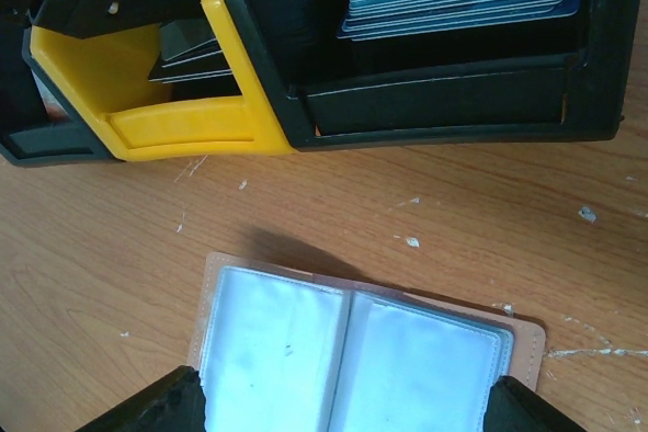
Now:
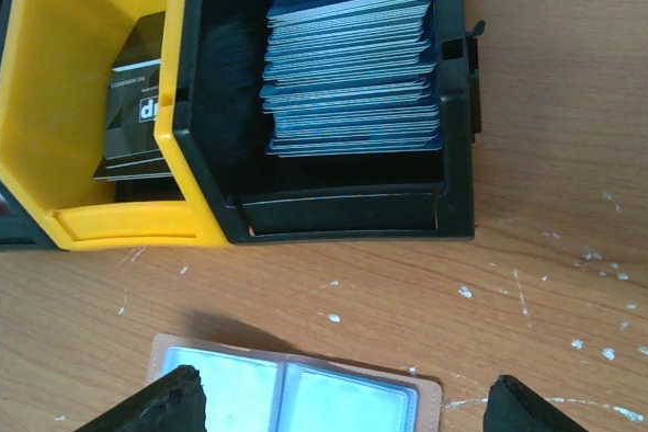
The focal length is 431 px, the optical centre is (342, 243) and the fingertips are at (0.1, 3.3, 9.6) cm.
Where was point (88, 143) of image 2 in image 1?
[142, 41]
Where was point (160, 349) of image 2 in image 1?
[214, 268]
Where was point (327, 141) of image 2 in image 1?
[415, 16]
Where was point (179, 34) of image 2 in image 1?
out of view
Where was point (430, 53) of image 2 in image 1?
out of view
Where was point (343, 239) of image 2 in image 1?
[431, 140]
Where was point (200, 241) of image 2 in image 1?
[258, 146]
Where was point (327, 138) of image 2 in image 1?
[415, 12]
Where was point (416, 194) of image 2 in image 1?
[538, 71]
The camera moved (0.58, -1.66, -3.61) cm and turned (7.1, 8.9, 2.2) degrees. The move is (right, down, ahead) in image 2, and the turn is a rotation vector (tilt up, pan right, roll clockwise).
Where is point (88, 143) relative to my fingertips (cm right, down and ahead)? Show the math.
In image 1: (142, 41)
Lens distortion: small
With the camera's turn undone = (142, 41) rotated by (-7.1, -8.9, -2.2) degrees = (59, 97)
Parallax in y = 97 − 143 = -46 px
Pixels from centre = 97 − 243 = -146 px
Depth = (focal length × move down − pixels from centre × move ahead) / parallax = (431 × (-1.66) − (-146) × (-3.61)) / (-46) = (-715.46 − 527.06) / (-46) = -1242.52 / (-46) = 27.0 cm
Right of the camera ≈ -16.2 cm
Down from the camera ≈ -6.4 cm
From the fingertips = (right, down, depth) − fingertips = (-16.2, -6.4, 27.0) − (0.1, 3.3, 9.6) = (-16.3, -9.7, 17.4) cm
Between the fingers? no
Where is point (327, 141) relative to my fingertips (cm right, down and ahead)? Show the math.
In image 1: (415, 16)
Lens distortion: small
With the camera's turn undone = (415, 16) rotated by (-7.1, -8.9, -2.2) degrees = (338, 81)
Parallax in y = 81 − 141 = -60 px
Pixels from centre = 81 − 243 = -162 px
Depth = (focal length × move down − pixels from centre × move ahead) / parallax = (431 × (-1.66) − (-162) × (-3.61)) / (-60) = (-715.46 − 584.82) / (-60) = -1300.28 / (-60) = 21.7 cm
Right of the camera = (x − centre x) × depth / focal length = (327 − 342) × 21.7 / 431 = -0.8 cm
Down from the camera = (y − centre y) × depth / focal length = (141 − 243) × 21.7 / 431 = -5.1 cm
From the fingertips = (right, down, depth) − fingertips = (-0.8, -5.1, 21.7) − (0.1, 3.3, 9.6) = (-0.9, -8.4, 12.1) cm
Between the fingers? no
